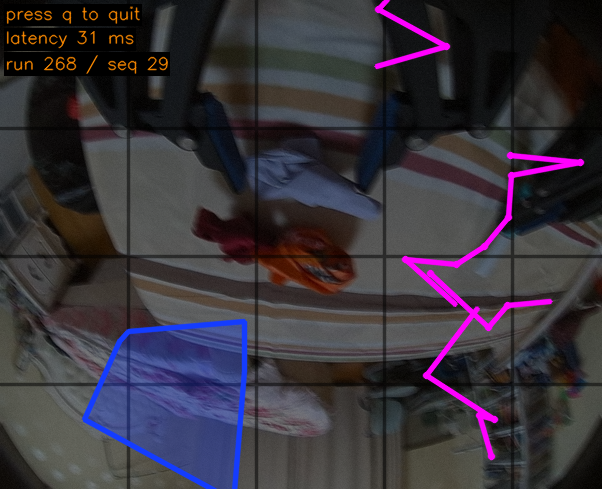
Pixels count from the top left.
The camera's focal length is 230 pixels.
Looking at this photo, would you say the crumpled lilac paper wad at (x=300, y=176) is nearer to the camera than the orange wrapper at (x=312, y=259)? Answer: Yes
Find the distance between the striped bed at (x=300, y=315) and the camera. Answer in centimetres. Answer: 23.9 centimeters
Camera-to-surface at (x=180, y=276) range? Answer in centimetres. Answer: 20.6 centimeters
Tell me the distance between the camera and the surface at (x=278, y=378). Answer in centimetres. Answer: 55.8 centimeters
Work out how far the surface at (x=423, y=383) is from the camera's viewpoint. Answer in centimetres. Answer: 203.1 centimeters
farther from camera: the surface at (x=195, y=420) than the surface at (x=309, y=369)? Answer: Yes
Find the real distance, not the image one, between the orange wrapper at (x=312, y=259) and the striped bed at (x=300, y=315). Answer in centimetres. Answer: 12.5 centimeters
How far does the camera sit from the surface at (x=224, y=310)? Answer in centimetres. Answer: 24.0 centimeters
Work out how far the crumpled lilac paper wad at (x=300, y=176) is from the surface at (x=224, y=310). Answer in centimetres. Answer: 18.7 centimeters
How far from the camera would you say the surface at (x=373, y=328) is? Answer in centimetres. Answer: 26.0 centimeters
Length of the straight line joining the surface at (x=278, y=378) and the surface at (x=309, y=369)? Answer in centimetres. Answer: 80.1 centimeters
